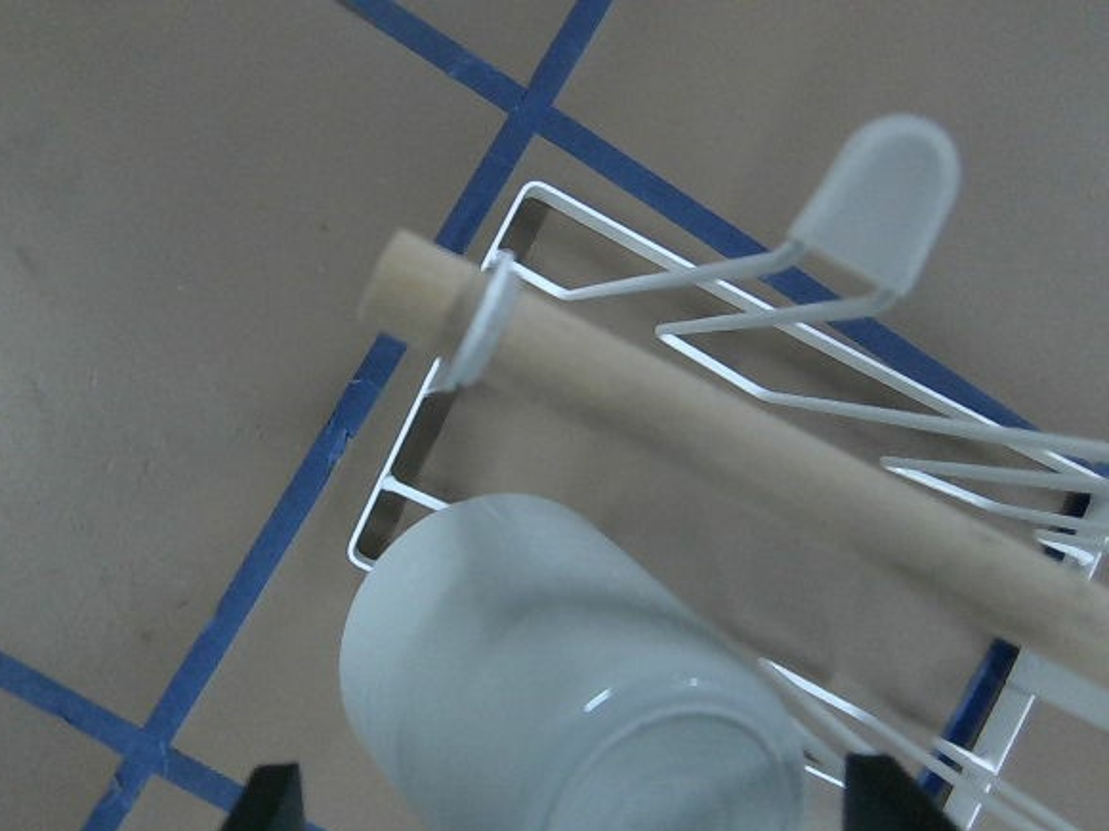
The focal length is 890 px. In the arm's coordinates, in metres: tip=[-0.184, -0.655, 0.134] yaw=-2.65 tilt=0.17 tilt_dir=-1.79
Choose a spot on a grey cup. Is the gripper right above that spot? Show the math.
Grey cup: pixel (575, 726)
Going straight down, the gripper lands at: (567, 778)
Gap right in the image ≈ -0.003 m
Gap up in the image ≈ 0.018 m
Image right, in the arm's axes = (cos(yaw), sin(yaw)) = (cos(-2.65), sin(-2.65)) = (-0.882, -0.472)
Image up, in the arm's axes = (-sin(yaw), cos(yaw)) = (0.472, -0.882)
Move = gap right · image right + gap up · image up = -0.003 · (-0.882, -0.472) + 0.018 · (0.472, -0.882) = (0.011, -0.014) m
New position = tip + move = (-0.184, -0.655) + (0.011, -0.014) = (-0.173, -0.669) m
Distance to move = √(0.011² + (-0.014)²) = 0.018 m
Lined up (within 0.02 m)? 0.018 < 0.02, so yes
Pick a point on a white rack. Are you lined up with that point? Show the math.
White rack: pixel (878, 190)
Going straight down, the gripper lands at: (567, 778)
Gap right in the image ≈ 0.043 m
Gap up in the image ≈ 0.096 m
Image right, in the arm's axes = (cos(yaw), sin(yaw)) = (cos(-2.65), sin(-2.65)) = (-0.882, -0.472)
Image up, in the arm's axes = (-sin(yaw), cos(yaw)) = (0.472, -0.882)
Move = gap right · image right + gap up · image up = 0.043 · (-0.882, -0.472) + 0.096 · (0.472, -0.882) = (0.007, -0.105) m
New position = tip + move = (-0.184, -0.655) + (0.007, -0.105) = (-0.177, -0.760) m
Distance to move = √(0.007² + (-0.105)²) = 0.105 m
Lined up (within 0.02 m)? 0.105 ≥ 0.02, so no
